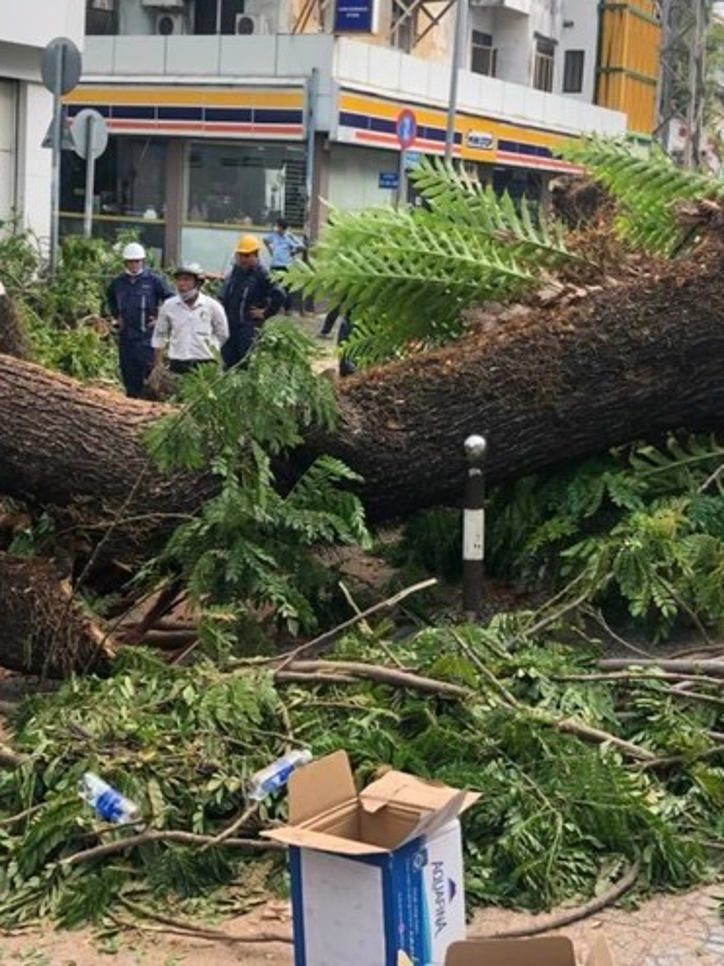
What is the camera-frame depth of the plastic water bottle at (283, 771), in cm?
357.0
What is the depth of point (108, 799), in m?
3.646
